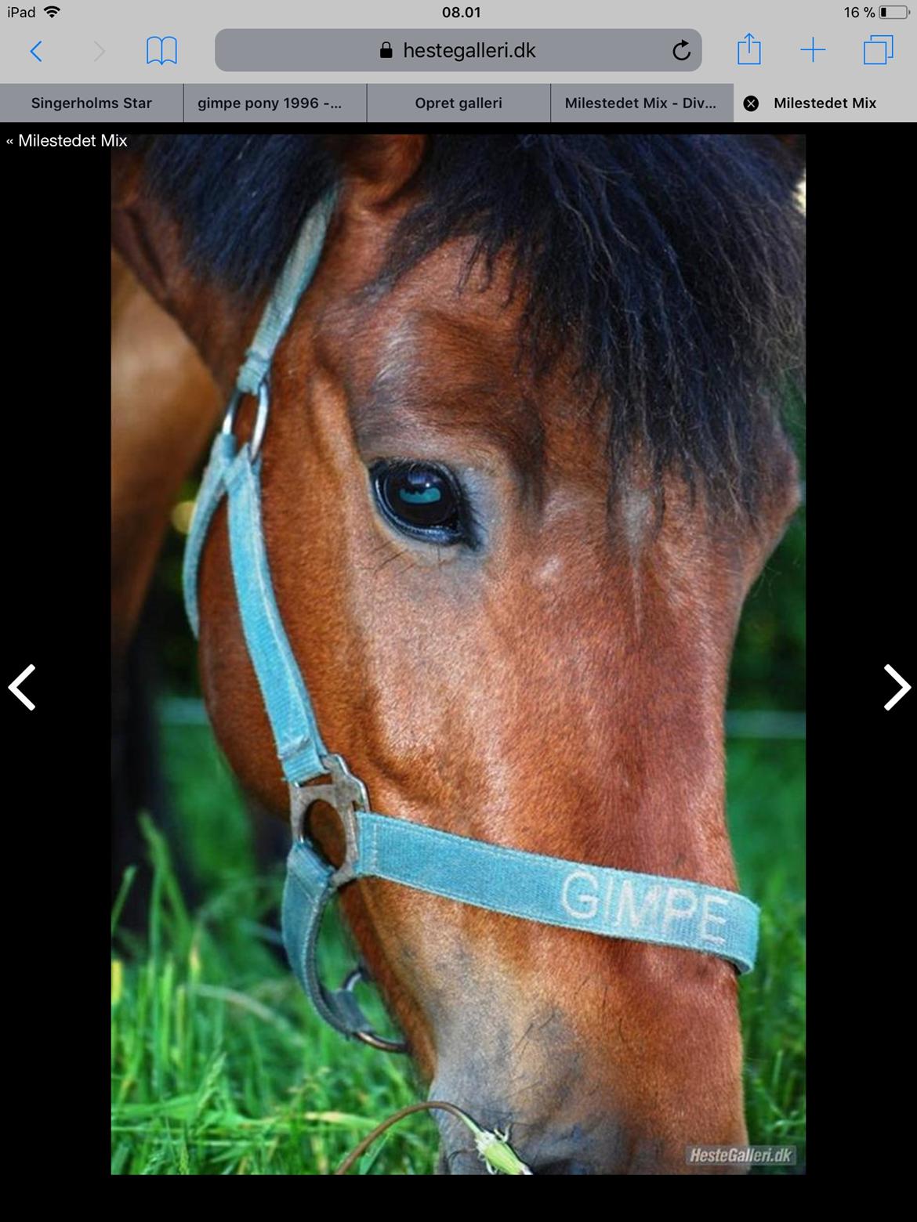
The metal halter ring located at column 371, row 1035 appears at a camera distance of 105 centimeters.
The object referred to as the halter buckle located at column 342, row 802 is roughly 6 centimeters long.
